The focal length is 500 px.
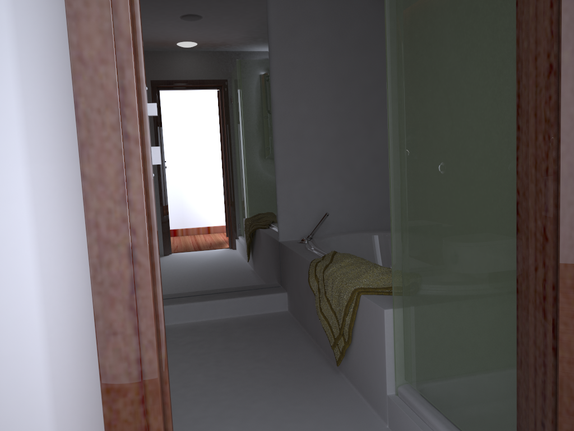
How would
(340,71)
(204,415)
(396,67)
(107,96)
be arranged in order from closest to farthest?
(107,96), (396,67), (204,415), (340,71)

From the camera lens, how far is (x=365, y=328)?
2.02m

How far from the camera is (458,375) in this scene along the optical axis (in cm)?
147

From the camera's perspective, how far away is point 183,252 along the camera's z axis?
336 cm

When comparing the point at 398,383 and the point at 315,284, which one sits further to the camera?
the point at 315,284

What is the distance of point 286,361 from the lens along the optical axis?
2526 millimetres

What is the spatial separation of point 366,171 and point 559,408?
2834 millimetres

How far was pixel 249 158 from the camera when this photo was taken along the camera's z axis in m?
3.41

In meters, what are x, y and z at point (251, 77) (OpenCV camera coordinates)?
(-0.24, -0.93, 3.36)

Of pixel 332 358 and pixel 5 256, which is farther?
pixel 332 358

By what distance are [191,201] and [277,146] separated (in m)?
0.70

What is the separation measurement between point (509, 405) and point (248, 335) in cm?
188

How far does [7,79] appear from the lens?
2.24ft

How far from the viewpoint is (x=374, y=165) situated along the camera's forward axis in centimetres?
365

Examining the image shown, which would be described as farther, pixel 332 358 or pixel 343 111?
pixel 343 111

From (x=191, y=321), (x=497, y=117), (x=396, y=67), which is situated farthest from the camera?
(x=191, y=321)

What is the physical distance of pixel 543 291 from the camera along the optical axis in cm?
93

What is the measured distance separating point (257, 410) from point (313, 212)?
1.76 metres

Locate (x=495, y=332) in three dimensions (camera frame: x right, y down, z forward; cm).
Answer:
(54, 30, 129)

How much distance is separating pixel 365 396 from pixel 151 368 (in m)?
1.55

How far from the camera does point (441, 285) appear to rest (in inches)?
60.1

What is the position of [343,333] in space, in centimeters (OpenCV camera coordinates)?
(25, 52, 222)

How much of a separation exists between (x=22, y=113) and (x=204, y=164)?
266cm
